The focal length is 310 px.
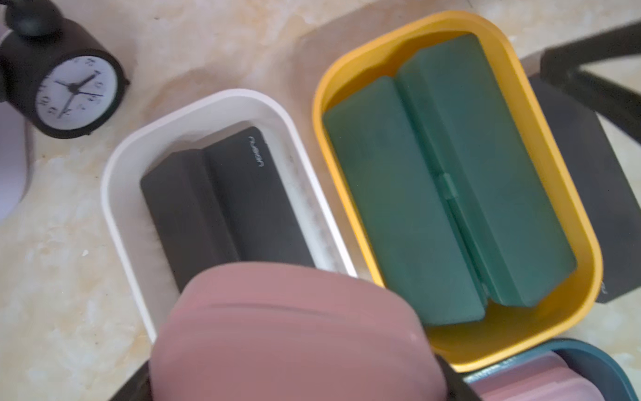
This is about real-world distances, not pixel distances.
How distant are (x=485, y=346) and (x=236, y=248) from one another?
207 mm

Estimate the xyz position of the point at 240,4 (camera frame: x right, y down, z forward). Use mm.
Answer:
(-82, -186, 309)

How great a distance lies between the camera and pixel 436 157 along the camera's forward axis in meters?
0.254

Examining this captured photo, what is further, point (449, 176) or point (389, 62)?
point (389, 62)

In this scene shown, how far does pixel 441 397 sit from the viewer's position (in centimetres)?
8.0

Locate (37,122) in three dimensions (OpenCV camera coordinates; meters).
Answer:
(-0.230, -0.059, 0.233)

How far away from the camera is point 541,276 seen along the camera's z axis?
0.250 meters

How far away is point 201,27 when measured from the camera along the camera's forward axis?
12.04 inches

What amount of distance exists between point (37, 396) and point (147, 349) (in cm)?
11.8

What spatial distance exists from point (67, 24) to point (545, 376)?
0.472m

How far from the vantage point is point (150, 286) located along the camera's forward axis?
0.244 metres

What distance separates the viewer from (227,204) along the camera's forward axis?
0.885ft

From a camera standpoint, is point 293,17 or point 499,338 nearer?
point 499,338

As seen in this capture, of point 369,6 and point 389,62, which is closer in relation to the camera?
point 389,62

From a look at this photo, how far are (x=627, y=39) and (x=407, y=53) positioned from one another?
0.153m

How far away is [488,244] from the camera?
24.6cm

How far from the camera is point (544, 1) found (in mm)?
329

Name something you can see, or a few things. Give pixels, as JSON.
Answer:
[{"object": "case", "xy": [293, 356]}]
